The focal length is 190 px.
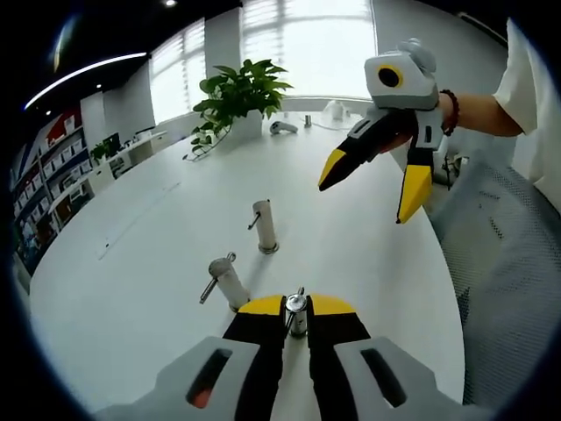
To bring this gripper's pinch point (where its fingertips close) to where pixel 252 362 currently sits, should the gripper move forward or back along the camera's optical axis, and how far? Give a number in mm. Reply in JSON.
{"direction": "back", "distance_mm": 69}

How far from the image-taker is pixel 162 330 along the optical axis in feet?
0.435

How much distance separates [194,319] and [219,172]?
38.9cm

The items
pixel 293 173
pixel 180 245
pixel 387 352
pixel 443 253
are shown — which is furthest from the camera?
pixel 293 173

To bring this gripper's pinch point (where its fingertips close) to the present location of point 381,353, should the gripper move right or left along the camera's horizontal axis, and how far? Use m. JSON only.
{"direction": "right", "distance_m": 0.028}

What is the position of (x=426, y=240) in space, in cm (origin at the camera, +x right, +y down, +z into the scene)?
(19.8, 4.0, 22.1)

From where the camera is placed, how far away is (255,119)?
667 mm

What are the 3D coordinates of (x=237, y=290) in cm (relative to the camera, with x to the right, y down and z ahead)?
(-4.9, 6.7, 14.5)

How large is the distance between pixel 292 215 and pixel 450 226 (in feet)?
0.863

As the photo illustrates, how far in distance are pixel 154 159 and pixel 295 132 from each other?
29.08 inches

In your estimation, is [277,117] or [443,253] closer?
[443,253]

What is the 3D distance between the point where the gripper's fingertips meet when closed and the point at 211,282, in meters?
0.066

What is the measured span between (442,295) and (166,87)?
434.3 cm

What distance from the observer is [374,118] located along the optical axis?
0.583 feet

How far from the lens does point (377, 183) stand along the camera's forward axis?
1.200 feet

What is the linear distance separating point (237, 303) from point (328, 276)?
10.1 cm

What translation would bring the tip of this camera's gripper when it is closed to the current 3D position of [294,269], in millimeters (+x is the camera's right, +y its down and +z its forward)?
(-3, 6, 90)

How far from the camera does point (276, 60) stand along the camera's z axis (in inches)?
69.18

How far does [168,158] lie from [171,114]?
3231 millimetres

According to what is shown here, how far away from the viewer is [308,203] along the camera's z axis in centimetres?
31.5

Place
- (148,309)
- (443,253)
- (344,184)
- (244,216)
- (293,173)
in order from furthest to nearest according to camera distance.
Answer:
(293,173), (344,184), (244,216), (443,253), (148,309)

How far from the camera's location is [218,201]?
0.336 meters

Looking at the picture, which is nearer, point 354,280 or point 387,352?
point 387,352

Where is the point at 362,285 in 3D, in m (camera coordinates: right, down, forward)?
(0.075, 0.078, 0.181)

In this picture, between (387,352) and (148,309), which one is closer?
(387,352)

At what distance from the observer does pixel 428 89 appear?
0.356ft

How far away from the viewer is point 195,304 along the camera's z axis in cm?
16.5
